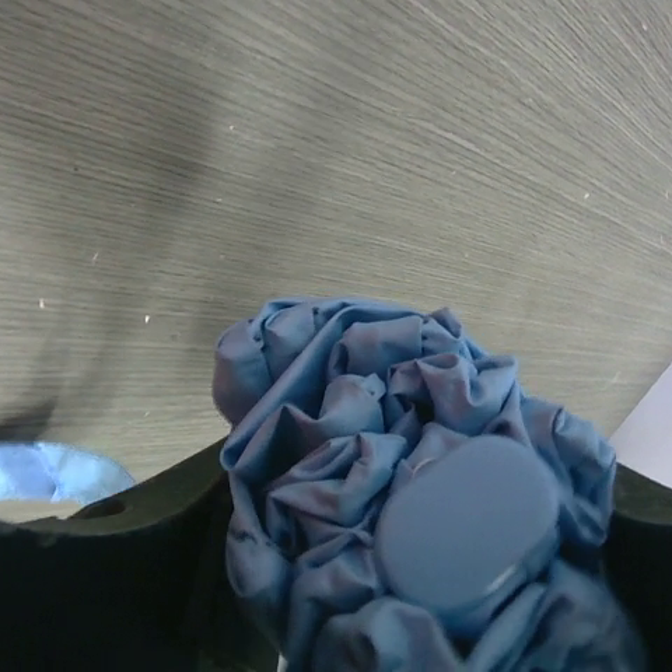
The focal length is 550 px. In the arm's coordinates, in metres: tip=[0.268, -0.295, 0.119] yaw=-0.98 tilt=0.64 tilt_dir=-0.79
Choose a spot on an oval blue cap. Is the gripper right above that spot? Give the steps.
Oval blue cap: pixel (468, 532)
Spot straight below the gripper: (243, 235)
Offset right in the image ~ -0.029 m (measured parallel to the ground, though from here the point appears right of the landing spot)
Offset up in the image ~ 0.050 m (measured parallel to the ground, though from here the point appears below the landing spot)
Image right, in the arm's axes = (cos(yaw), sin(yaw)) = (cos(-0.98), sin(-0.98)) = (0.557, -0.830)
Image up, in the arm's axes = (-sin(yaw), cos(yaw)) = (0.830, 0.557)
Move = offset right * image right + offset up * image up = -0.029 * (0.557, -0.830) + 0.050 * (0.830, 0.557) = (0.025, 0.052) m
Goal = tip + move = (0.268, -0.295) + (0.025, 0.052) = (0.293, -0.243) m
Distance to move = sqrt(0.025**2 + 0.052**2) = 0.058 m
Lined up (within 0.02 m)? 0.058 >= 0.02, so no
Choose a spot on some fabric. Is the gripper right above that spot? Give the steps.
Fabric: pixel (345, 392)
Spot straight below the gripper: (243, 235)
Offset right in the image ~ -0.029 m (measured parallel to the ground, though from here the point appears right of the landing spot)
Offset up in the image ~ 0.047 m (measured parallel to the ground, though from here the point appears below the landing spot)
Image right, in the arm's axes = (cos(yaw), sin(yaw)) = (cos(-0.98), sin(-0.98)) = (0.557, -0.830)
Image up, in the arm's axes = (-sin(yaw), cos(yaw)) = (0.830, 0.557)
Move = offset right * image right + offset up * image up = -0.029 * (0.557, -0.830) + 0.047 * (0.830, 0.557) = (0.023, 0.050) m
Goal = tip + move = (0.268, -0.295) + (0.023, 0.050) = (0.291, -0.245) m
Distance to move = sqrt(0.023**2 + 0.050**2) = 0.055 m
Lined up (within 0.02 m)? 0.055 >= 0.02, so no
